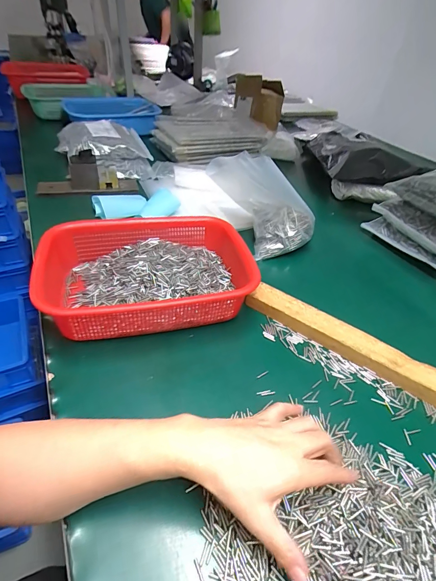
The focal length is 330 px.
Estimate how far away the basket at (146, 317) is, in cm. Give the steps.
Opposite edges: (28, 292), (260, 273)
Actual size ≈ 34.8 cm
Size in pixels = sqrt((260 - 28)^2 + (292 - 273)^2) = 233 px
Depth = focal length * actual size / size in pixels = 330 * 34.8 / 233 = 49.3 cm
